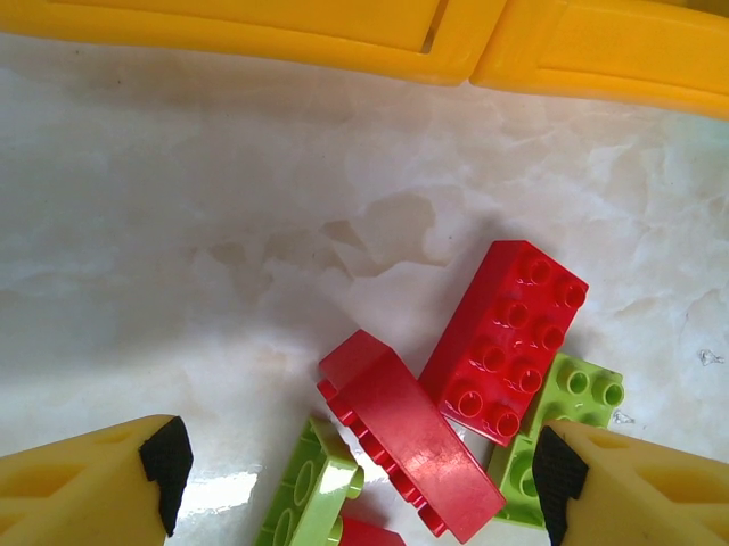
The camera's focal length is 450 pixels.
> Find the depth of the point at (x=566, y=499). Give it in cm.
About 8 cm
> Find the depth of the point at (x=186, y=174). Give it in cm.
About 14 cm
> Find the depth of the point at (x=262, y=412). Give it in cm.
About 15 cm
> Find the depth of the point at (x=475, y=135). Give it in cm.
About 16 cm
